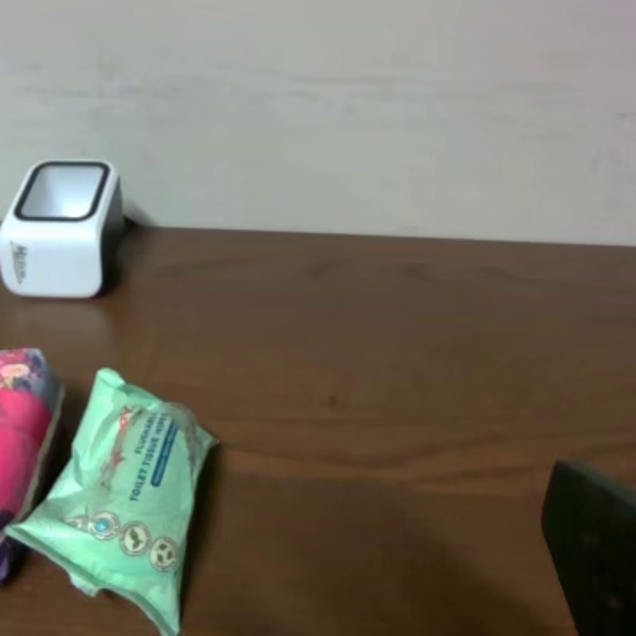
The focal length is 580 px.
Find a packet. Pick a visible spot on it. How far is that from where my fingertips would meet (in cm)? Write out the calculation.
Where the fingertips would meet: pixel (240, 526), depth ≈ 9.5 cm
Packet: pixel (108, 523), depth ≈ 24.3 cm
Forward = object depth − fingertip depth = 24.3 − 9.5 = 14.8 cm
Right of the fingertips ≈ -5.7 cm
Down from the fingertips ≈ 5.4 cm
Straight-line distance = √(forward² + right² + down²) = √(14.8² + (-5.7)² + 5.4²) = 16.8 cm
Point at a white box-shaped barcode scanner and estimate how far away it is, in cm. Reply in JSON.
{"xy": [64, 221], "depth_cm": 46.4}
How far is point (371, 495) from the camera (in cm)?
30.2
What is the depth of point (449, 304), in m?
0.47
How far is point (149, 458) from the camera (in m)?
0.27
